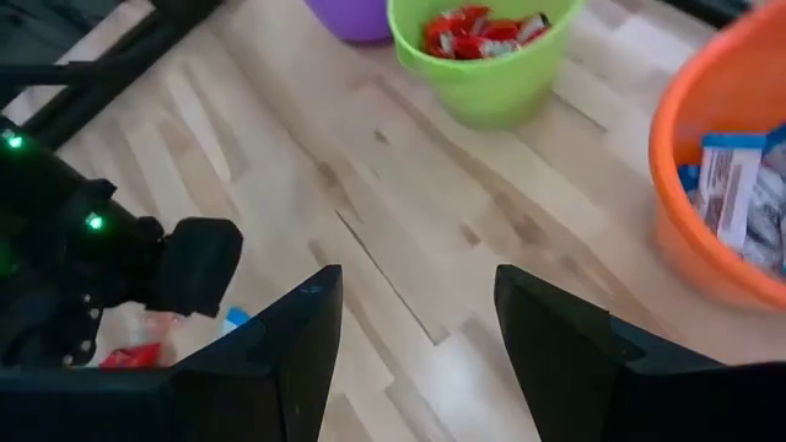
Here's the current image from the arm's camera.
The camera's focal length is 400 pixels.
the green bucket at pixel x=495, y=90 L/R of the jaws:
right
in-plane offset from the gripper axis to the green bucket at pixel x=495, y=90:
6.8 cm right and 4.1 cm up
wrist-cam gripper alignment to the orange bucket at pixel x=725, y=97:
19.5 cm right and 4.0 cm up
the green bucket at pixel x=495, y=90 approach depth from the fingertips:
22.1 cm
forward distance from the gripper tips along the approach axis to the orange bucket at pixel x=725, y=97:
16.0 cm
